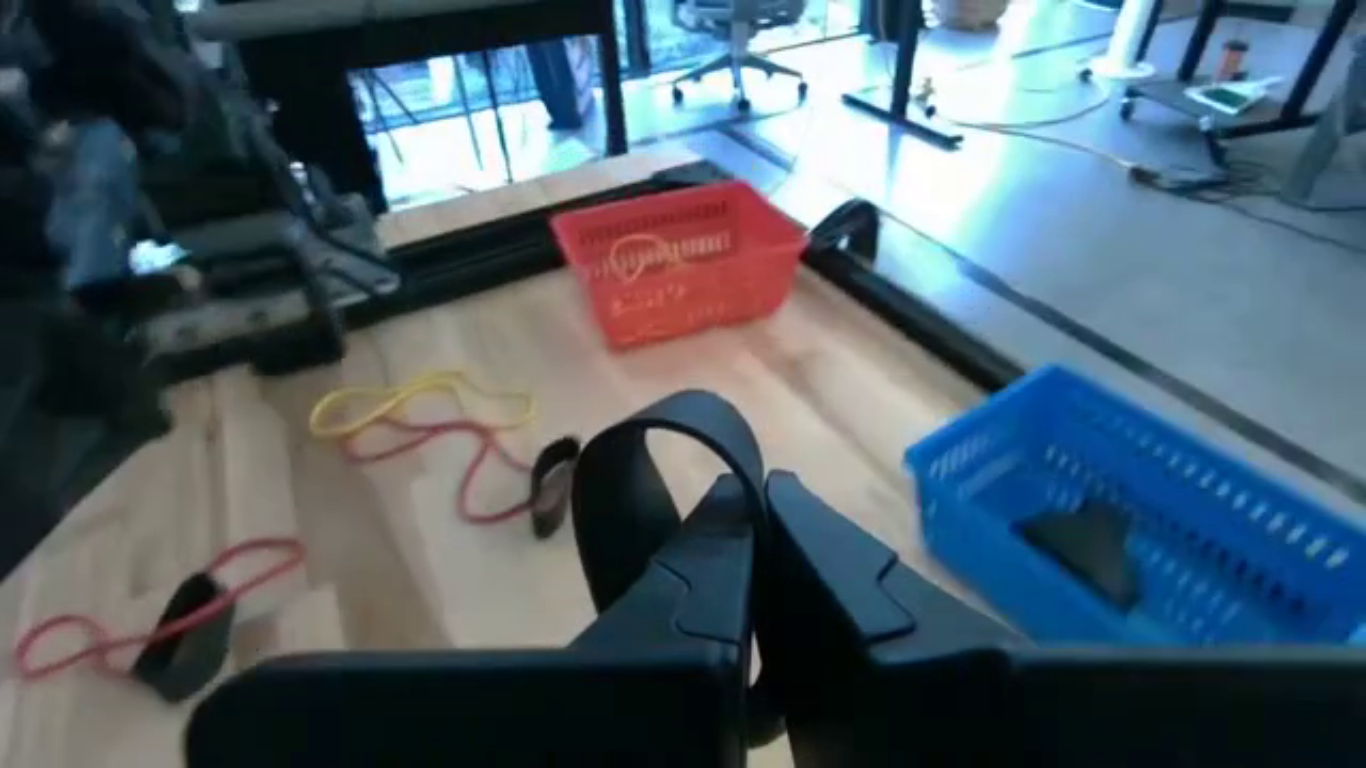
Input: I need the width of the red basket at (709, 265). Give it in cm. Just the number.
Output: 15.0
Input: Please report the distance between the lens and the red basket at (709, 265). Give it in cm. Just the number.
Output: 43.8
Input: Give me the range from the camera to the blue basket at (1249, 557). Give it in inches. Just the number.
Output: 11.5
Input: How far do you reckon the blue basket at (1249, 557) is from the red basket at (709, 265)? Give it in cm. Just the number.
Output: 30.8
